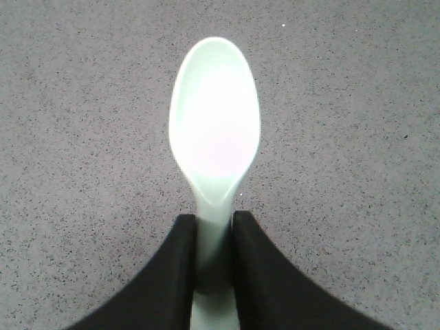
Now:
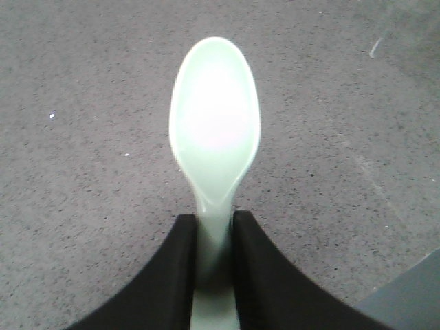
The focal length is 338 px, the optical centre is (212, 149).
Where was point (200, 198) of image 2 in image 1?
moved
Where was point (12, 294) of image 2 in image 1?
hidden
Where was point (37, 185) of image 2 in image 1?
hidden
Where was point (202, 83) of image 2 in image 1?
moved
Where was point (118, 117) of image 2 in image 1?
[321, 91]
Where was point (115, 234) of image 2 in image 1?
[306, 191]
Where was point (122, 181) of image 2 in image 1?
[317, 148]
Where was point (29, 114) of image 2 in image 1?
hidden
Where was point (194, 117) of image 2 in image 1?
moved
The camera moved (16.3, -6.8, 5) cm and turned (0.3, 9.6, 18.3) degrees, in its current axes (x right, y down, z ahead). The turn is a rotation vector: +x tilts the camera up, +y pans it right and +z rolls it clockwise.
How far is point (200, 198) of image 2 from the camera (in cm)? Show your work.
In image 1: it moved, so can't triangulate
Depth by eye ≈ 11.2 cm
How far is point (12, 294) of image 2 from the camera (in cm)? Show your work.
In image 1: hidden, so can't triangulate
Depth by eye ≈ 34.6 cm
